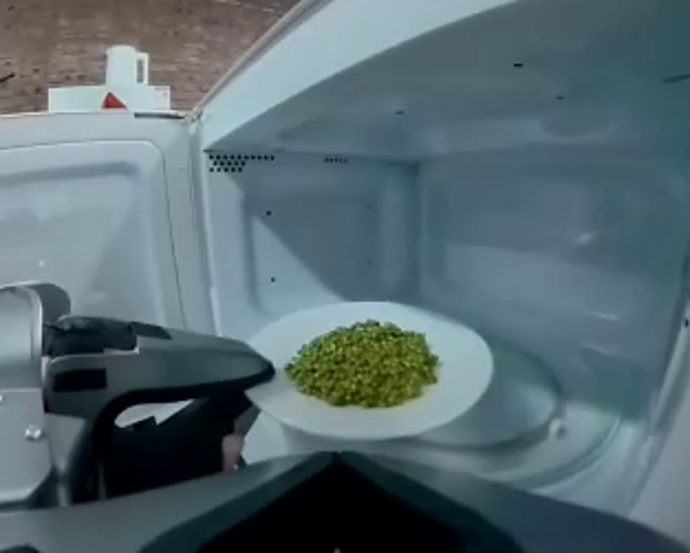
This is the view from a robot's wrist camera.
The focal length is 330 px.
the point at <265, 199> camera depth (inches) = 11
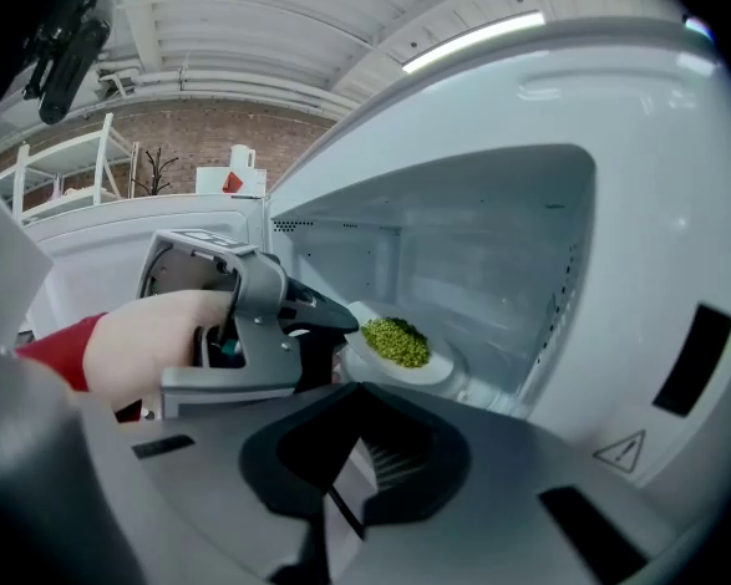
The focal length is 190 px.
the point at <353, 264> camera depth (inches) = 13
